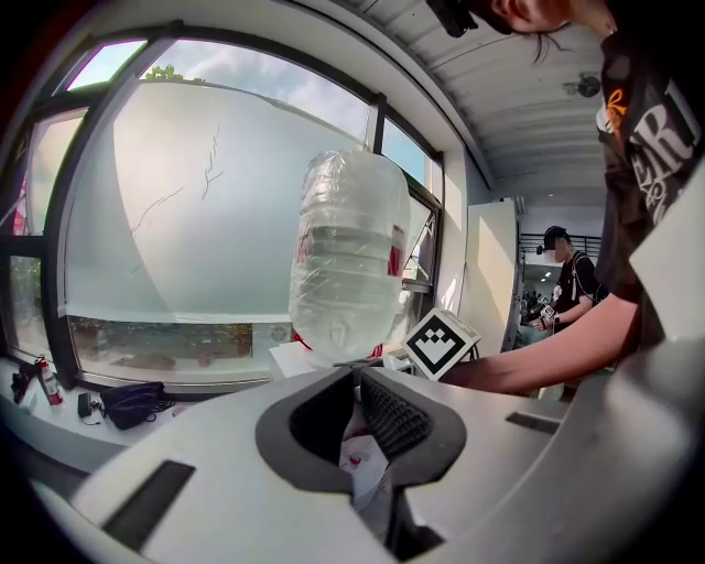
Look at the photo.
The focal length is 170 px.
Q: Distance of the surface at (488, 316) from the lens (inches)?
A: ~44.4 in
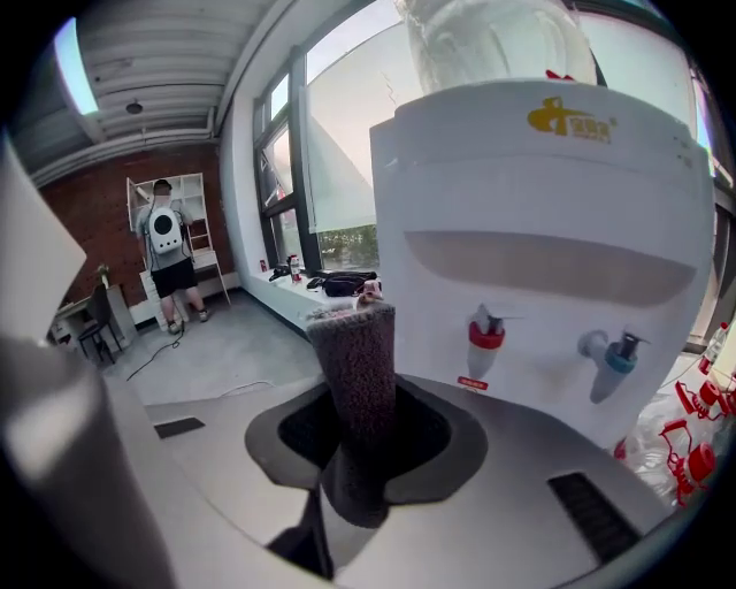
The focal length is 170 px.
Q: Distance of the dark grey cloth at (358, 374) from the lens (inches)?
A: ~2.7 in
